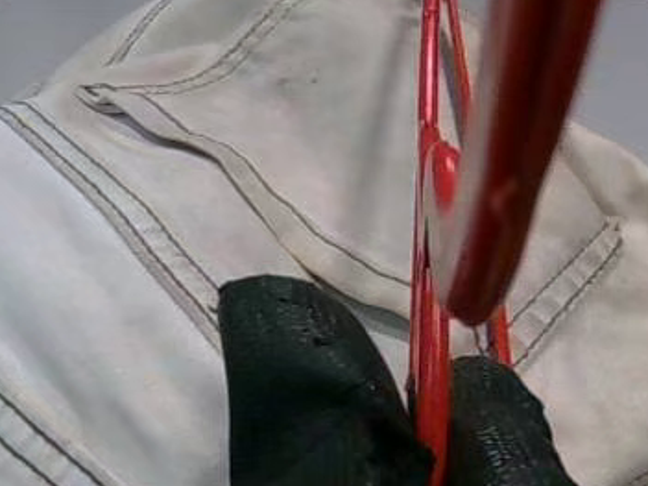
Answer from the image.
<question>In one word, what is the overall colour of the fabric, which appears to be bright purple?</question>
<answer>White</answer>
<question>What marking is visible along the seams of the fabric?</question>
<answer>Dark lines of stitching run along the seams, often in parallel rows.</answer>
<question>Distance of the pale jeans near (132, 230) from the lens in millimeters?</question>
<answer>I'd say 173 mm.</answer>
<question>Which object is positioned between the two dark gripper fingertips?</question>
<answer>Part of a thin, glossy red object is between the two dark gripper fingertips.</answer>
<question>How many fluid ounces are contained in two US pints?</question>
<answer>32 US fluid ounces</answer>
